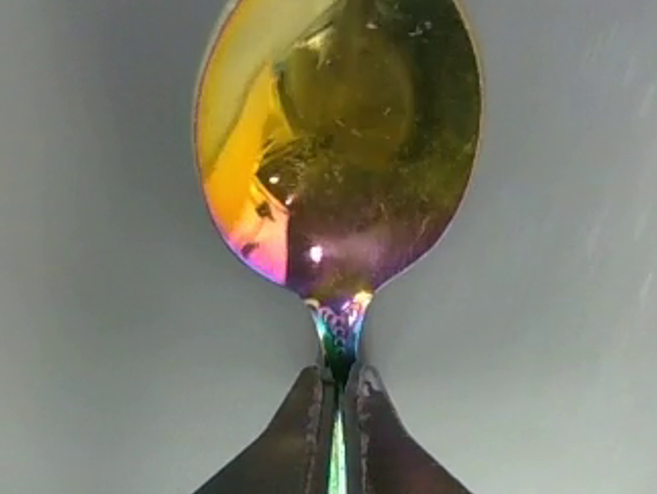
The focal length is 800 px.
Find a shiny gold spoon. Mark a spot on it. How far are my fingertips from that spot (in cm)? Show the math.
Where the fingertips would meet: pixel (339, 386), depth ≈ 14.9 cm
Shiny gold spoon: pixel (335, 109), depth ≈ 11.4 cm
Ahead = object depth − fingertip depth = 11.4 − 14.9 = -3.5 cm
Right of the fingertips ≈ -0.1 cm
Down from the fingertips ≈ -4.4 cm
Total distance = √(ahead² + right² + down²) = √((-3.5)² + (-0.1)² + (-4.4)²) = 5.6 cm
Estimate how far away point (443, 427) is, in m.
0.159
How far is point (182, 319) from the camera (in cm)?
14.8
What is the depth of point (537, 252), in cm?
14.1
